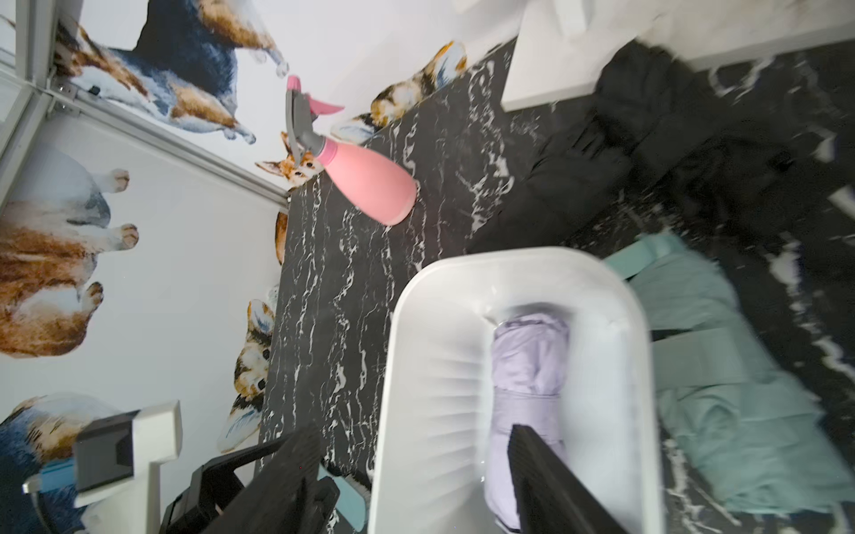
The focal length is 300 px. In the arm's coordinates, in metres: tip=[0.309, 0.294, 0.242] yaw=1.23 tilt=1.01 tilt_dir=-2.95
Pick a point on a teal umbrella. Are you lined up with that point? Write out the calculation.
Teal umbrella: pixel (721, 392)
Spot straight below the gripper: (571, 412)
Gap right in the image ≈ 0.086 m
Gap up in the image ≈ 0.014 m
Image right, in the arm's axes = (cos(yaw), sin(yaw)) = (cos(1.23), sin(1.23)) = (0.334, 0.942)
Image up, in the arm's axes = (-sin(yaw), cos(yaw)) = (-0.942, 0.334)
Move = gap right × image right + gap up × image up = 0.086 × (0.334, 0.942) + 0.014 × (-0.942, 0.334) = (0.016, 0.086) m
New position = tip + move = (0.309, 0.294) + (0.016, 0.086) = (0.325, 0.380) m
Distance to move = √(0.016² + 0.086²) = 0.087 m
Lined up (within 0.02 m)? 0.087 ≥ 0.02, so no
